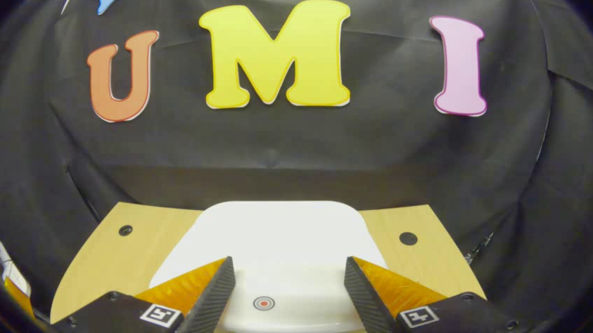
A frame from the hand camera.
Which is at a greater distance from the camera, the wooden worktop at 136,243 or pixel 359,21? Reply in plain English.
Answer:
Comparing pixel 359,21 and the wooden worktop at 136,243, the more distant object is the wooden worktop at 136,243.
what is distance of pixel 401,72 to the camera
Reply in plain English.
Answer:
Pixel 401,72 sits 43.2 cm from the camera.
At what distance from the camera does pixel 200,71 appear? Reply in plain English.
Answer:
The camera depth at pixel 200,71 is 46.5 cm.
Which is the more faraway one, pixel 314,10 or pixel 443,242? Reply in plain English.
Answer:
Between pixel 314,10 and pixel 443,242, the more distant from the lens is pixel 443,242.
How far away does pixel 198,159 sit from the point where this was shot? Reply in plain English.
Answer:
Pixel 198,159 lies at roughly 56.9 cm from the camera.
